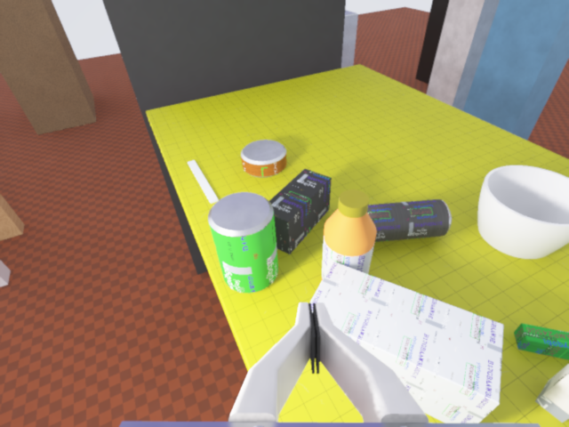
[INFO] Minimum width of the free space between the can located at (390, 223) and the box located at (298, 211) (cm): 4.0 cm
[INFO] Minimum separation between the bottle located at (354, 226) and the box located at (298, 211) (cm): 5.6 cm
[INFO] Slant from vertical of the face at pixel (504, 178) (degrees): 8 deg
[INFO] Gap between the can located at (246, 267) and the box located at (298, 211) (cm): 1.5 cm
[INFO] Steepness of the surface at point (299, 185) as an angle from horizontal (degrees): 0 deg
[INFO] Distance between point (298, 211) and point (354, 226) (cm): 11.5 cm
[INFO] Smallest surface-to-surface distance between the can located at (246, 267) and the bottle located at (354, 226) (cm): 5.7 cm
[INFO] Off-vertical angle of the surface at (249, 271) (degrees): 0 deg
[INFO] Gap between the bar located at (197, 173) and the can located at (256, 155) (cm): 7.1 cm
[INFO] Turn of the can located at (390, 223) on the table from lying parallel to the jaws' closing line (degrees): 5 deg
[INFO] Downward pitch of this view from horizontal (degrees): 42 deg
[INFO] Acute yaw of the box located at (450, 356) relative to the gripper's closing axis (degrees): 28 deg
